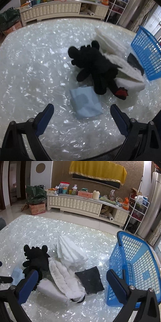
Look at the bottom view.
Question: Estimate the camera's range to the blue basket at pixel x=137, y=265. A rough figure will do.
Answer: 29 centimetres

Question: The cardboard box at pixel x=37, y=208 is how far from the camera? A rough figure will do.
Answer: 138 centimetres

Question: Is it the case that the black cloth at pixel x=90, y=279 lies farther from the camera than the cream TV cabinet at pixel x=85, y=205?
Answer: no

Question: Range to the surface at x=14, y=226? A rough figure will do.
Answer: 41 centimetres

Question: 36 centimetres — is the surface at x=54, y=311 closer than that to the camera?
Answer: yes

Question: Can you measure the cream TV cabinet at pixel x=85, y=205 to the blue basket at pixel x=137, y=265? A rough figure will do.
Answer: 144 centimetres

